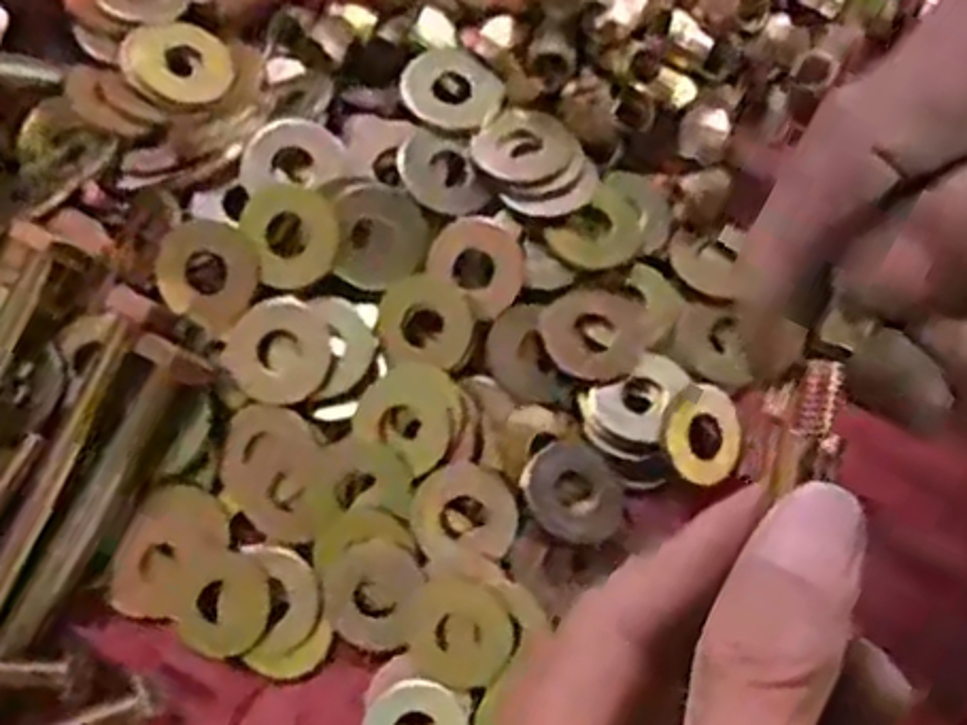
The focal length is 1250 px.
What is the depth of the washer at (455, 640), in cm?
28.3
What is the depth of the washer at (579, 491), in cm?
29.1
